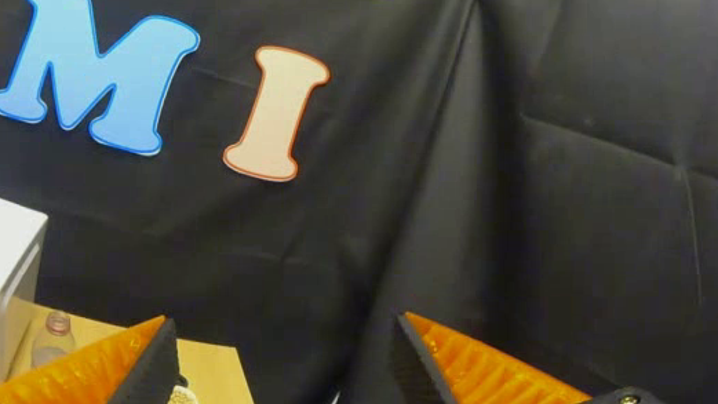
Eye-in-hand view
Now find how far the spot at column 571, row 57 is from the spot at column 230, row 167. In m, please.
0.720 m
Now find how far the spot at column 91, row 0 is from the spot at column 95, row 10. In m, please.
0.022 m
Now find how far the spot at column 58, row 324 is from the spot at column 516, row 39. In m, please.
1.002 m
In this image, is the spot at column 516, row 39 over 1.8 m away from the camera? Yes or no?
No
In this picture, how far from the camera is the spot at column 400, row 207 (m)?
0.967 m
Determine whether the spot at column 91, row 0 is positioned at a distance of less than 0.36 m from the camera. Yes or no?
No
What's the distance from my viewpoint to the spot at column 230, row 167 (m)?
0.809 m
